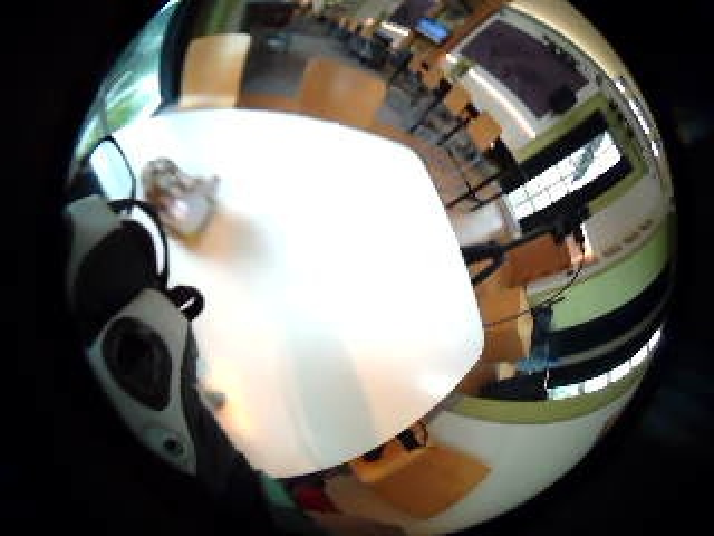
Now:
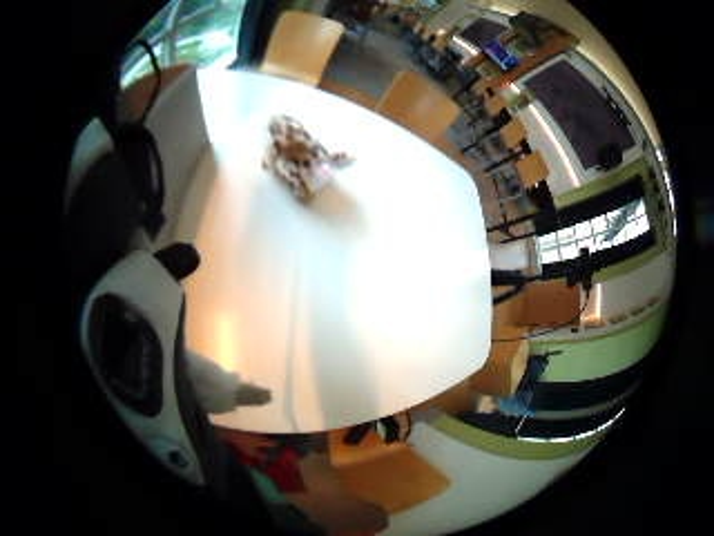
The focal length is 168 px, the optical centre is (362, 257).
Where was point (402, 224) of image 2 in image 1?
[320, 230]
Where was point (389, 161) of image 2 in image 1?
[295, 161]
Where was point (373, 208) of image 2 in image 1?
[276, 223]
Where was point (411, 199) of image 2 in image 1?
[329, 196]
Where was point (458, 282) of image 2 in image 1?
[416, 276]
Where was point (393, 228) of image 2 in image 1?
[307, 239]
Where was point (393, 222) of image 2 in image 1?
[306, 231]
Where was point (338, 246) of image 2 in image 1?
[236, 285]
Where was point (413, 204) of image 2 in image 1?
[333, 200]
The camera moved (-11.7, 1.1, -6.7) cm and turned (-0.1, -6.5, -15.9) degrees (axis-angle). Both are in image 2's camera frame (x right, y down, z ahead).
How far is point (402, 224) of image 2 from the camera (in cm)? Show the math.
Same point in image 1: (320, 230)
Lens distortion: small
Without the rotation = (320, 230) rotated by (0.1, 6.5, 15.9) degrees = (348, 223)
Shift in x = 348 - 402 = -54 px
Pixels from centre = 348 - 362 = -14 px
Depth = (focal length · move right - pixels from centre · move ahead) / shift = (168 · (-11.7) - (-14) · (-6.7)) / (-54) = (-1965.6 - 93.8) / (-54) = -2059.4 / (-54) = 38.1 cm
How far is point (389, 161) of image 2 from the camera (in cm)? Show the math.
Same point in image 1: (295, 161)
Lens distortion: too large to triangulate
Depth ≈ 40.4 cm
